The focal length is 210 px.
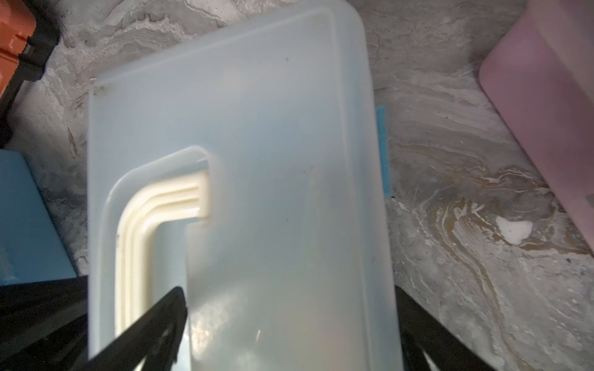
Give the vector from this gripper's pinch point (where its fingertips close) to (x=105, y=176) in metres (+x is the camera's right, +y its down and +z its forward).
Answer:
(-0.095, -0.054, 0.012)

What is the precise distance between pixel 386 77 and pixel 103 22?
40.1cm

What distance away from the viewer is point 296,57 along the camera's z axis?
8.2 centimetres

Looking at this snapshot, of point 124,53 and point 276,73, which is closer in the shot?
point 276,73

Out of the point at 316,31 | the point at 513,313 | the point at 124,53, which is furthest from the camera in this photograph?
the point at 124,53

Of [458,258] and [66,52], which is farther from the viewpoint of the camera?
[66,52]

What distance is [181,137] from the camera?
3.75 inches

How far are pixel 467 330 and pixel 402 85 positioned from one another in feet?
0.615

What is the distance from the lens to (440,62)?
17.0 centimetres

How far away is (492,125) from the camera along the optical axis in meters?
0.159

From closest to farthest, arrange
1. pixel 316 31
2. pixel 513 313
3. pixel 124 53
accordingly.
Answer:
pixel 316 31 < pixel 513 313 < pixel 124 53

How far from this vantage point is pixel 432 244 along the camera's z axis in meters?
0.167

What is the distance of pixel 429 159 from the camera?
6.70 inches

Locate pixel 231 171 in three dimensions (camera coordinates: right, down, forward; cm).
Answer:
(-2.4, -0.4, 8.7)

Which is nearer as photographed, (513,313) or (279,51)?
(279,51)

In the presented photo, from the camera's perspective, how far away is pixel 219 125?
0.090 m

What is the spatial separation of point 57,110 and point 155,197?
390 mm

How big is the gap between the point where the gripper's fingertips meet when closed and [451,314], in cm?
14.8

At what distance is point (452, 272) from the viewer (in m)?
0.162

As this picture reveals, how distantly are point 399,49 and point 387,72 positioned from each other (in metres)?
0.020

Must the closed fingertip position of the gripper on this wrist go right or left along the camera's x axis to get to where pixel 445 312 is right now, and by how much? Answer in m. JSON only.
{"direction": "right", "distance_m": 0.121}

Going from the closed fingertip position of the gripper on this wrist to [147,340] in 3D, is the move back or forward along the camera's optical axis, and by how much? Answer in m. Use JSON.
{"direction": "back", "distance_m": 0.028}

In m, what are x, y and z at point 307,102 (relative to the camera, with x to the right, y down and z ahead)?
(0.007, -0.029, 0.080)

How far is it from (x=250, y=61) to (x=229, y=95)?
0.052 feet

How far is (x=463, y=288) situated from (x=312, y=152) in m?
0.172

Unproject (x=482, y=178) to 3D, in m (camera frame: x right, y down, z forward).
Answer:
(0.148, -0.003, 0.160)

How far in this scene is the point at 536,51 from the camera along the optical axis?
0.359 ft
